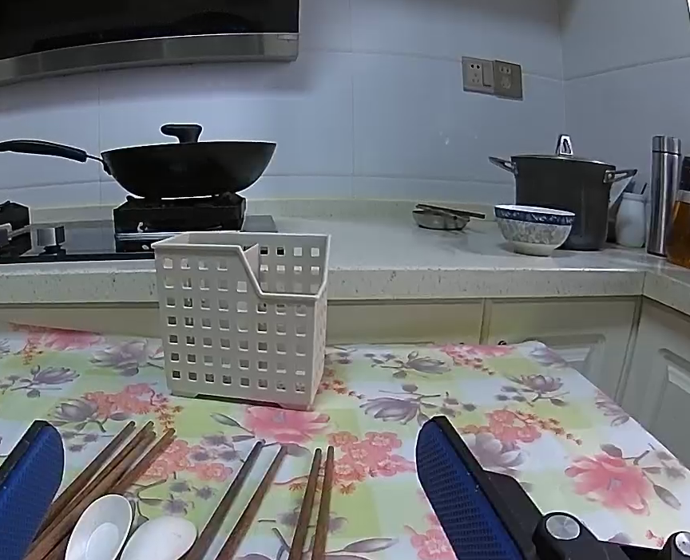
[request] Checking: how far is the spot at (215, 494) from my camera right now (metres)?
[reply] Somewhere near 0.303 m.
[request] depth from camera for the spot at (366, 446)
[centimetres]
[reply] Approximately 38.0 cm.
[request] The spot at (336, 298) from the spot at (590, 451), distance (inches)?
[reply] Roughly 13.3 in.
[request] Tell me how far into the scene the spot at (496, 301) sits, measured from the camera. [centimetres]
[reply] Close to 65.2 cm.
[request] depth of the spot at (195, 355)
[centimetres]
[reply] I'd estimate 43.3 cm.
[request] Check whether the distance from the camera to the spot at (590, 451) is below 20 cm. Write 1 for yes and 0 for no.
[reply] 0
